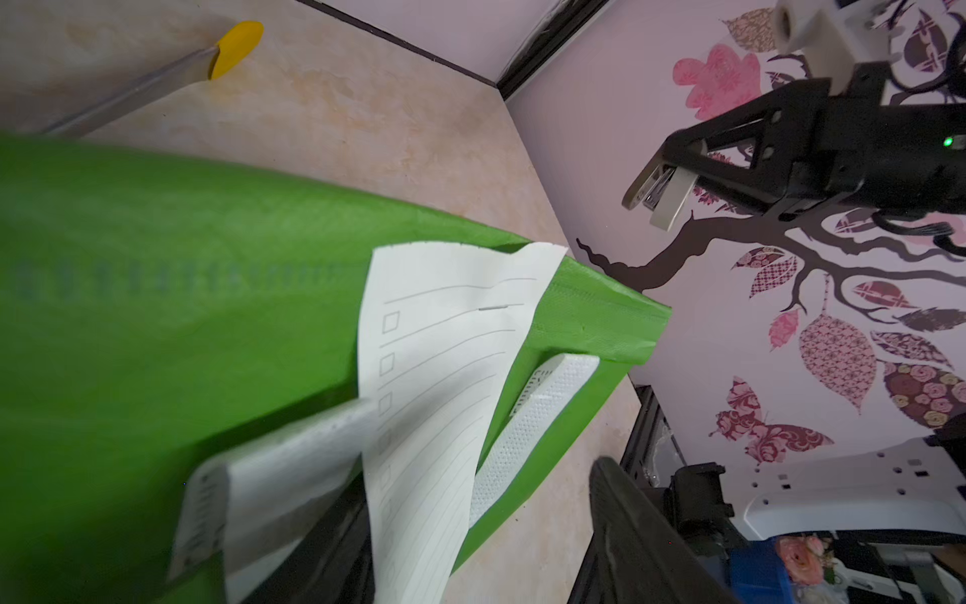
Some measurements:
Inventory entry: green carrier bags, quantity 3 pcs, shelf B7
Operator: What's the forward offset of the thin metal staple located at <493, 308> from the fingertips along the tool axis? Give it in centimeters.
Robot: 3.5 cm
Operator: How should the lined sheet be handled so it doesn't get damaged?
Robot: Grip it gently, without creasing or tearing.
Operator: How far are the gripper fingertips from the white handles located at <532, 412>? Give it in centimeters.
Robot: 7.6 cm
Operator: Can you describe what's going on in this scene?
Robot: A green bag with white straps lies on a beige, marbled tabletop, with a lined white paper on top of it. Another robot arm with a black gripper reaches in from the right, holding a small beige and metal object. The wall behind is decorated with a branch, patterned leaves and a pink flower.
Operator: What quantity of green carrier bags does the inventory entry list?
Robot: The entry lists 3 pcs of green carrier bags.
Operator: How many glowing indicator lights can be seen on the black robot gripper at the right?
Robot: There is one glowing light.
Operator: Estimate the vertical offset, in the tool frame, from the end-effector axis to the thin metal staple located at <493, 308>. Give it in centimeters.
Robot: 3.3 cm up
